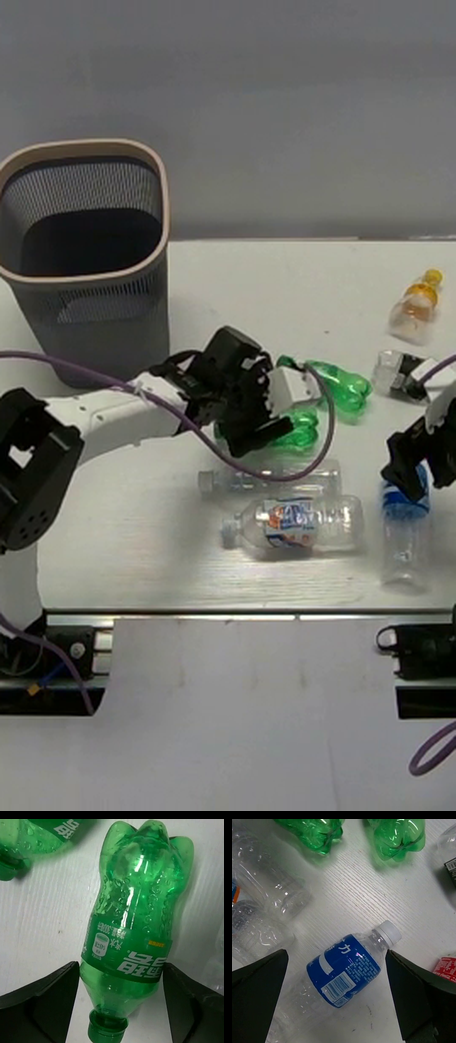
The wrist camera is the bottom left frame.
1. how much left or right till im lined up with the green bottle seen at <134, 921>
0.009 m right.
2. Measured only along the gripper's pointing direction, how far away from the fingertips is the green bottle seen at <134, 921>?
About 0.006 m.
